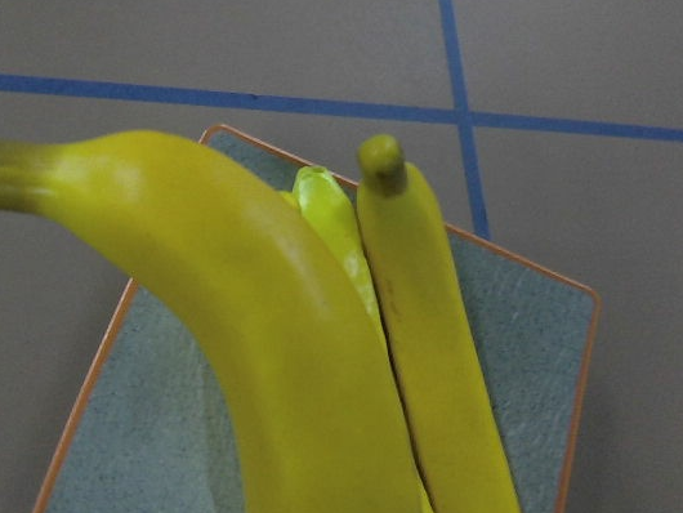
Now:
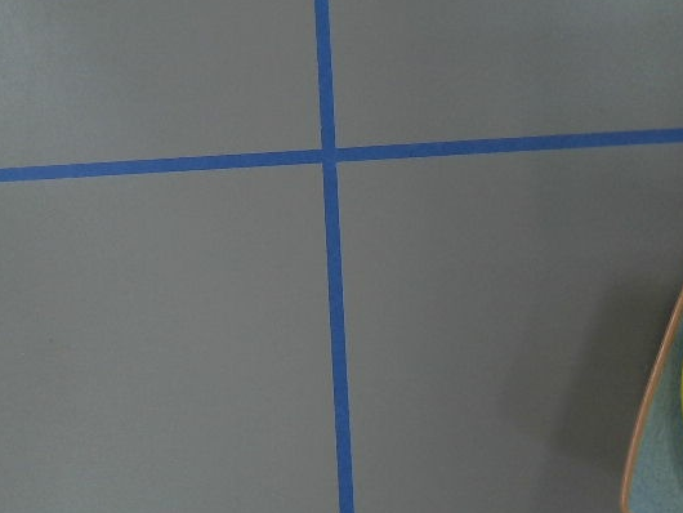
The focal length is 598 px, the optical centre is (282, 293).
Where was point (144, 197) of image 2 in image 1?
out of view
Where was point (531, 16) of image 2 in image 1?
out of view
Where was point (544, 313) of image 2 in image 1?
[14, 301]
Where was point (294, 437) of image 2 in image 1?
out of view
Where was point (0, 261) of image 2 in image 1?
out of view
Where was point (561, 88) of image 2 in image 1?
[70, 18]
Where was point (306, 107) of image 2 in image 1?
out of view
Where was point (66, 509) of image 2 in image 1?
out of view
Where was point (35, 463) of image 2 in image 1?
out of view
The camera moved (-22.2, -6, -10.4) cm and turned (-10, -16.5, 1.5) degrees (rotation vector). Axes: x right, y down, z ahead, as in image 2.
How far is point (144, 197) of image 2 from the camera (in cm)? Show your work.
Match in image 1: out of view, so can't triangulate
Estimated depth ≈ 43.0 cm
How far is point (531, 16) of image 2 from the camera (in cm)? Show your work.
Match in image 1: out of view, so can't triangulate
Estimated depth ≈ 42.2 cm
